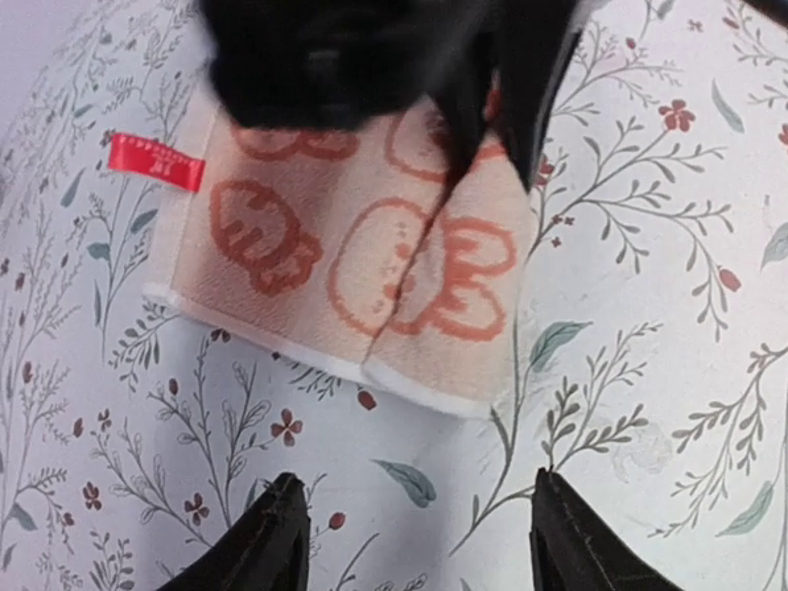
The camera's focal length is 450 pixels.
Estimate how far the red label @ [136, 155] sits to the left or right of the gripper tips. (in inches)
4 to the left
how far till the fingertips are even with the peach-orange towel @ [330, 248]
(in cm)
9
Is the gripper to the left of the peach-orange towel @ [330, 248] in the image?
no
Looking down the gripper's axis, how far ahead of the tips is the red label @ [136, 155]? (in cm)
9
